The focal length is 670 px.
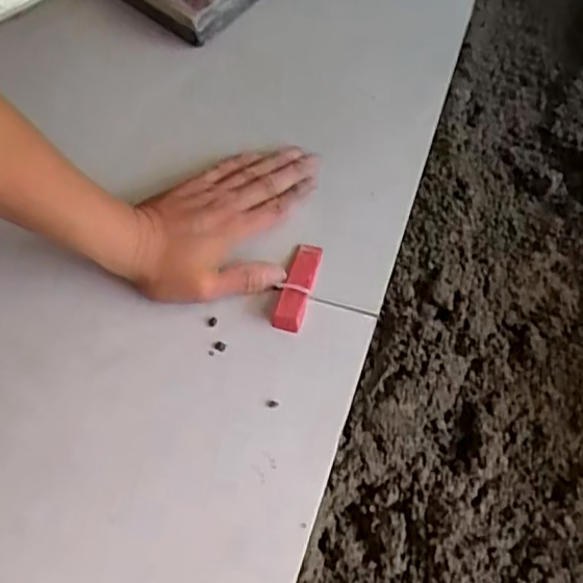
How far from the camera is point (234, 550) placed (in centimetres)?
43.8

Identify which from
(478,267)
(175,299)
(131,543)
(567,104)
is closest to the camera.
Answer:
(131,543)

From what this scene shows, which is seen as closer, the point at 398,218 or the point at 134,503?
the point at 134,503

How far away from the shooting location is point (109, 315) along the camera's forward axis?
0.51 meters

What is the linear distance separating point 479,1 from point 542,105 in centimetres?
12.9

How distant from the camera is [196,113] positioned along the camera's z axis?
25.31 inches

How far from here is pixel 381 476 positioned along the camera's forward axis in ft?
1.58

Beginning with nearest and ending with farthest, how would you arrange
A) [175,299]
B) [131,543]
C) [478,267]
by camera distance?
[131,543] → [175,299] → [478,267]

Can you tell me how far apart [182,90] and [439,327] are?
0.33 meters

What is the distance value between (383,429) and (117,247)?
0.739 feet

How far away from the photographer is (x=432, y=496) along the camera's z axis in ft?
1.56

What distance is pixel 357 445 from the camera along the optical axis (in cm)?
46.2

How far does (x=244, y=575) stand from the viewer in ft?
1.41

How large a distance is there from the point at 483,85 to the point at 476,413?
13.40 inches

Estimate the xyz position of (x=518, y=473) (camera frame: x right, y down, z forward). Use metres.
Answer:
(0.175, 0.140, 0.513)

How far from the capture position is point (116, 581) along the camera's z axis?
17.12 inches

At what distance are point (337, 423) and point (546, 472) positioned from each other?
0.18m

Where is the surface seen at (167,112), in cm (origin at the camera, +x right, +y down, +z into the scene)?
(-12.1, -17.4, 65.0)

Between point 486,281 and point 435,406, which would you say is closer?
point 435,406

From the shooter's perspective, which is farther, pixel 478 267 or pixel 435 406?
pixel 478 267

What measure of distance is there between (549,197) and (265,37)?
1.226 ft

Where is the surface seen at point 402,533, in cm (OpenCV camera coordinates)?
(7.8, 16.9, 46.7)

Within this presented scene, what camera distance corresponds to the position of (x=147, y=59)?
2.103 ft
